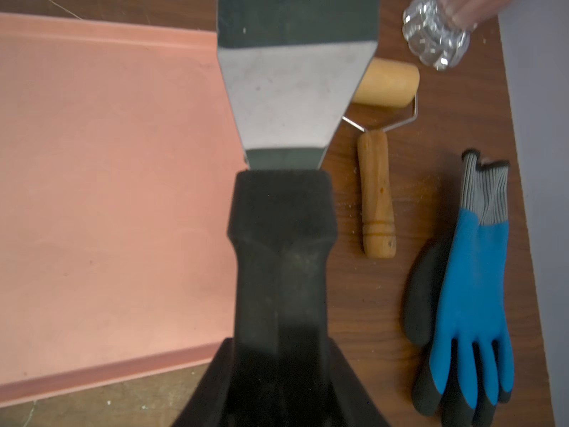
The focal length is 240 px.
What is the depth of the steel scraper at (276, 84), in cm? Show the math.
Actual size ≈ 3.3 cm
Opposite edges: (225, 84), (358, 84)
Size in the image = 358 − 225 = 133 px
Depth = focal length × actual size ÷ size in the image = 240 × 3.3 ÷ 133 = 6.0 cm
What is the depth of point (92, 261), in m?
0.194
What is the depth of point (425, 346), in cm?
24.6
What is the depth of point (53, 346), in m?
0.177
